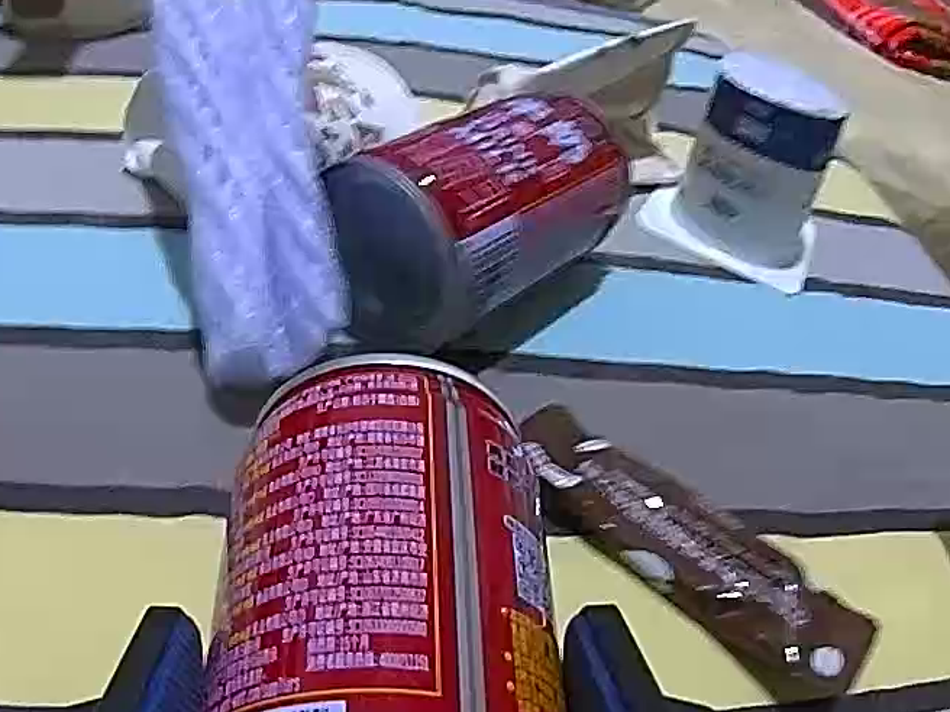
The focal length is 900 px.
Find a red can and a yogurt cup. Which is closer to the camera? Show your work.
Red can: pixel (391, 656), depth ≈ 9.9 cm
Yogurt cup: pixel (761, 157), depth ≈ 26.0 cm
Depths: 9.9 < 26.0
Closer: red can
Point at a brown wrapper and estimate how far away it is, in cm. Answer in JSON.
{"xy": [688, 554], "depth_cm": 17.9}
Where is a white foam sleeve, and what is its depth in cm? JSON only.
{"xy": [246, 193], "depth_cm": 19.7}
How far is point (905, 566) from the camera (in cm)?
19.6
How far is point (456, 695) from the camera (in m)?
0.097
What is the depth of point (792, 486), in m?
0.210
